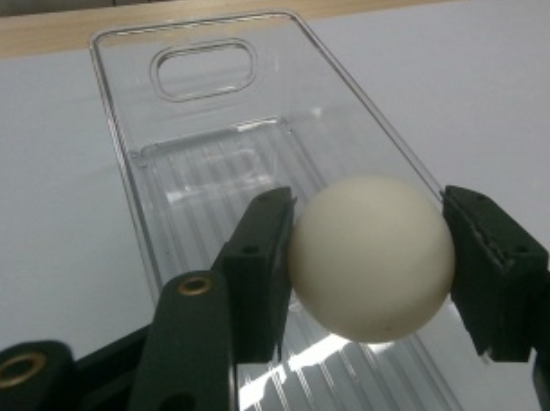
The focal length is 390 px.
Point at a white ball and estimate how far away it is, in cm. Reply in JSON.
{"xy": [370, 262], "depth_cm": 7.1}
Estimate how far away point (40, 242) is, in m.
0.190
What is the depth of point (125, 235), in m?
0.197
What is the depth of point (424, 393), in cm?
16.9
